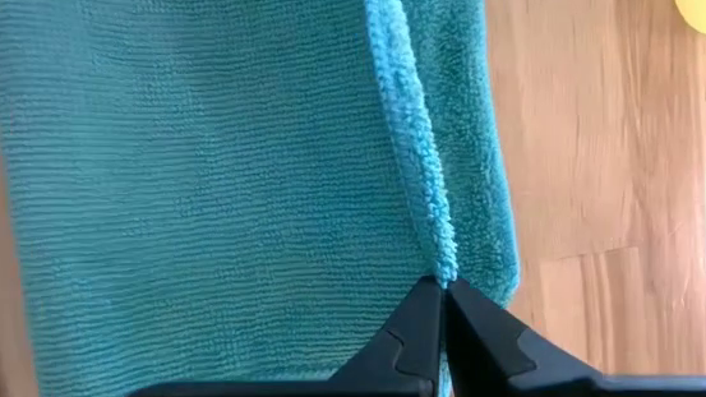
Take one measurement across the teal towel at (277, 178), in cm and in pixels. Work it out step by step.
Real size: about 14.4 cm
Edges: (12, 215), (498, 149)
Size in pixels = sqrt((498 - 12)^2 + (215 - 149)^2) = 490 px
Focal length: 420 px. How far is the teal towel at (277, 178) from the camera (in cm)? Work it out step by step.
Distance from the camera = focal length * real size / size in pixels = 420 * 14.4 / 490 = 12.3 cm
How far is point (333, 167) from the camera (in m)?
0.128
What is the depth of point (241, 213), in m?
0.127
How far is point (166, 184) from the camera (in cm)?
12.4
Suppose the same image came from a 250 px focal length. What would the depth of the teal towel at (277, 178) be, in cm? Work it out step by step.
Distance from the camera = focal length * real size / size in pixels = 250 * 14.4 / 490 = 7.3 cm
